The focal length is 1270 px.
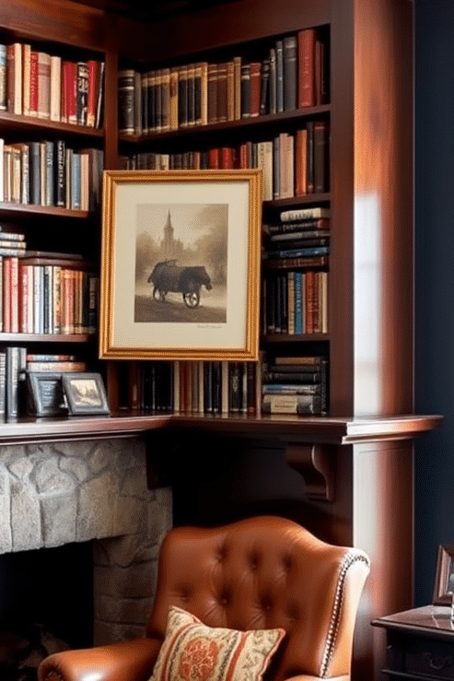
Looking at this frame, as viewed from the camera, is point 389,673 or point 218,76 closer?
point 389,673

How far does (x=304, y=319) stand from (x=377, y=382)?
0.33m

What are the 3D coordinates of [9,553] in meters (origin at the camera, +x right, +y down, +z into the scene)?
(-0.80, 0.78, 4.59)

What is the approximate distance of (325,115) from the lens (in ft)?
14.5

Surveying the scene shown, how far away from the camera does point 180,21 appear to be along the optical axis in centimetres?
475

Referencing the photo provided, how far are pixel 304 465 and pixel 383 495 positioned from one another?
1.09 ft

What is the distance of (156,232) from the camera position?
14.9ft

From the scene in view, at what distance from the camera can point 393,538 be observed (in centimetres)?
441

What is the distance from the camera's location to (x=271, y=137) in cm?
467

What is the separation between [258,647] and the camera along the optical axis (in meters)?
3.76

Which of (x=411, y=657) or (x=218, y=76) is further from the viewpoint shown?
(x=218, y=76)

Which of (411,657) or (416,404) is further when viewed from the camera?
(416,404)

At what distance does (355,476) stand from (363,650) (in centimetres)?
59

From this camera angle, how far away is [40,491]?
4.37 meters

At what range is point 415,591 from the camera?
4529mm

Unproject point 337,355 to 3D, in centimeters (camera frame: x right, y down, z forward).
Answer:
(37, 5, 428)

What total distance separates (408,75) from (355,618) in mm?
1899

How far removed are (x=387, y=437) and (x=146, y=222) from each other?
3.76 feet

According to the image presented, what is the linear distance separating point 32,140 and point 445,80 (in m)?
1.49

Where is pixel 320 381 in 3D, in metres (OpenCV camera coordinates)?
(0.32, 0.14, 4.35)

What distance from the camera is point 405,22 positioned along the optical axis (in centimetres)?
453
